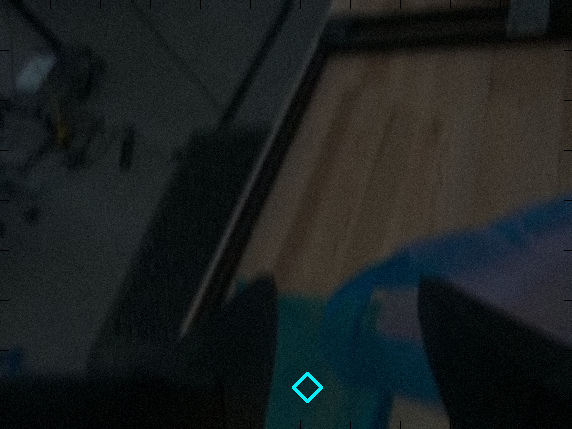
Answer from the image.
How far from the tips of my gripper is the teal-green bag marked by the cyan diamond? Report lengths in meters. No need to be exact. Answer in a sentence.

It measures 0.33 m.

